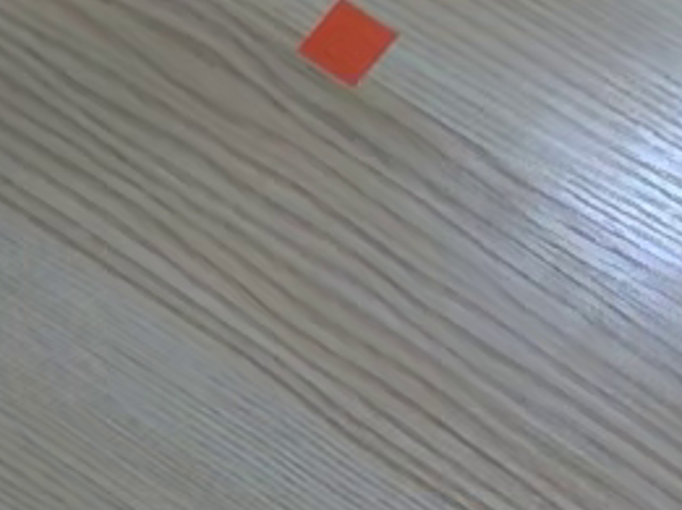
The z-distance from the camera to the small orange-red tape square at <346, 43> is 28.4 cm.
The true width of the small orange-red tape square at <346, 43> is 1.9 cm.
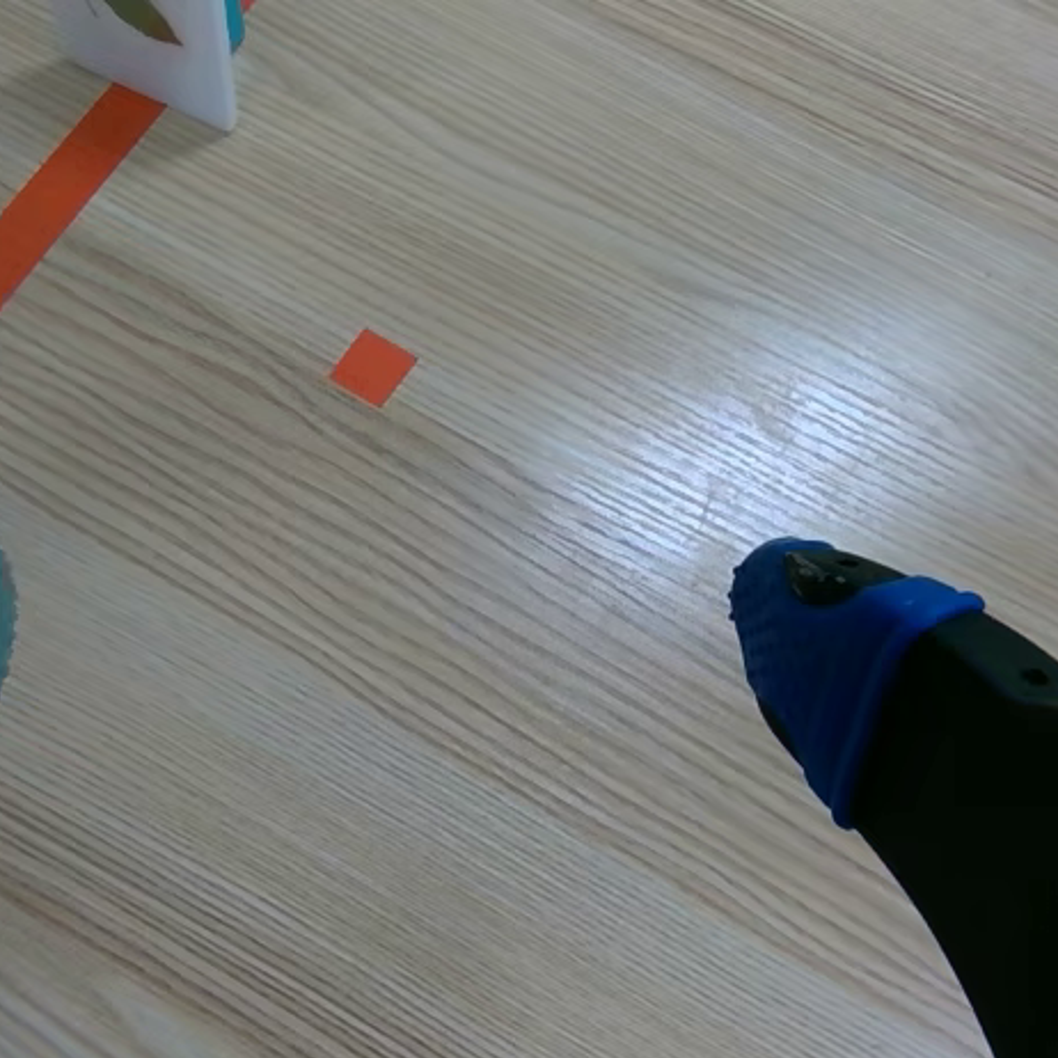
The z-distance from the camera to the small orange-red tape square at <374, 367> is 27.5 cm.
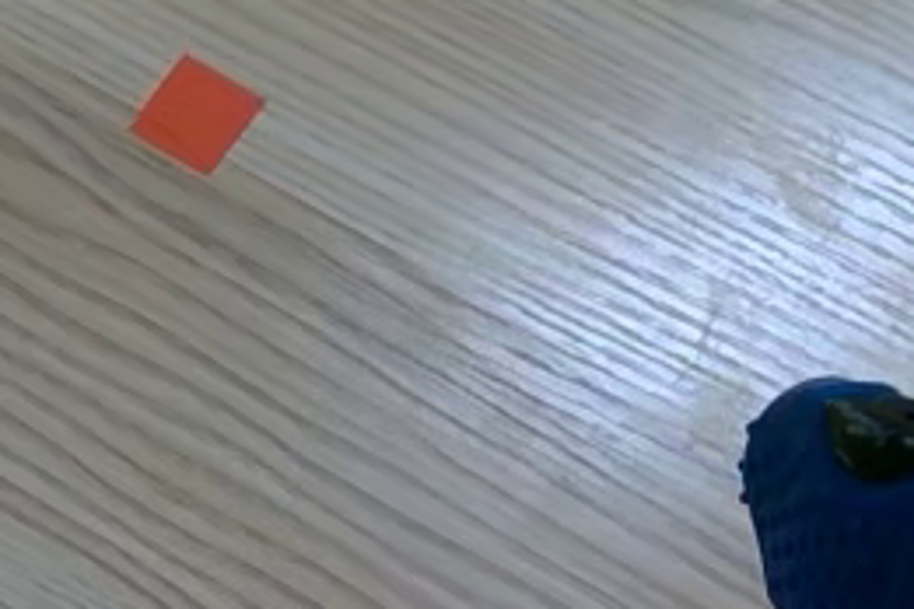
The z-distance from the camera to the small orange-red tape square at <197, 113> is 27.5 cm.
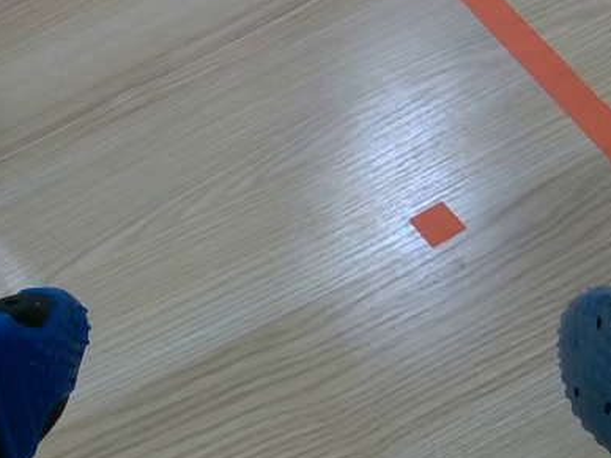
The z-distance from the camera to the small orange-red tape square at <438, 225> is 31.2 cm.
